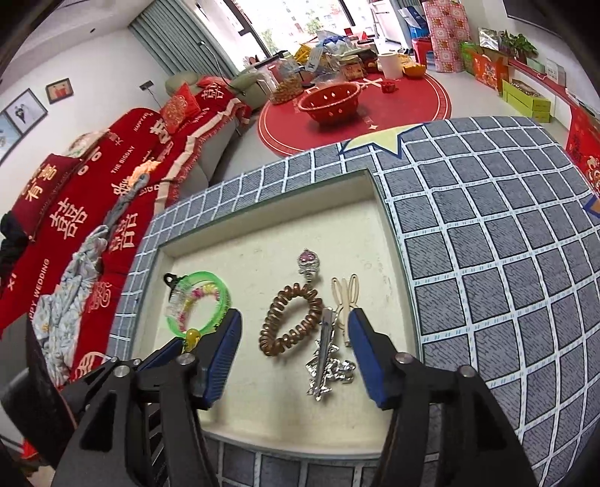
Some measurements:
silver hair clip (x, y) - (326, 360)
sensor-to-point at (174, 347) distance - 16.1 centimetres
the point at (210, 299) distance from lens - 23.0 centimetres
